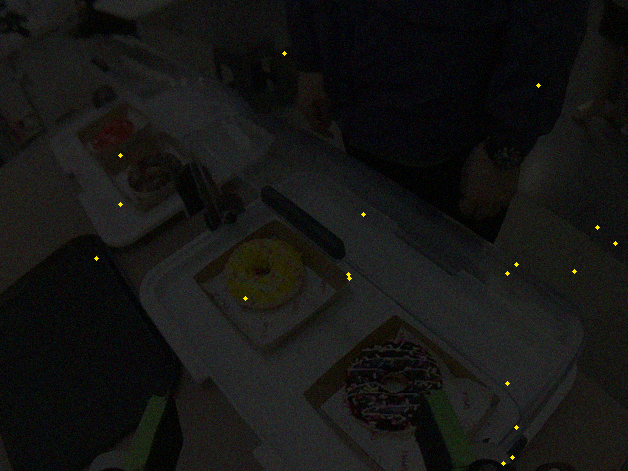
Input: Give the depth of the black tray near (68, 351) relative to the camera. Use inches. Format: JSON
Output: {"estimate_in": 20.5}
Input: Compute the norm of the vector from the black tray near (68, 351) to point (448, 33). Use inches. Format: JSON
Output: {"estimate_in": 25.1}
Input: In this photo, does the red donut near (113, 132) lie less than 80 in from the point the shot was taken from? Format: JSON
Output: {"estimate": true}
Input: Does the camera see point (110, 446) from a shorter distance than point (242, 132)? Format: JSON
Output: {"estimate": true}
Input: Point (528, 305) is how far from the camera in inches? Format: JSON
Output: {"estimate_in": 17.7}
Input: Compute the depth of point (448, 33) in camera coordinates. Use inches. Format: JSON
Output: {"estimate_in": 19.7}
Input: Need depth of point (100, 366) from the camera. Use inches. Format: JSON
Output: {"estimate_in": 19.7}
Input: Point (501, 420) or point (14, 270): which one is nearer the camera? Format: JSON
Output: {"estimate": "point (501, 420)"}
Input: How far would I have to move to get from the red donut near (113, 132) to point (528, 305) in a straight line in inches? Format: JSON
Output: {"estimate_in": 30.3}
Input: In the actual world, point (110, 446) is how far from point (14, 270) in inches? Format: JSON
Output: {"estimate_in": 15.8}
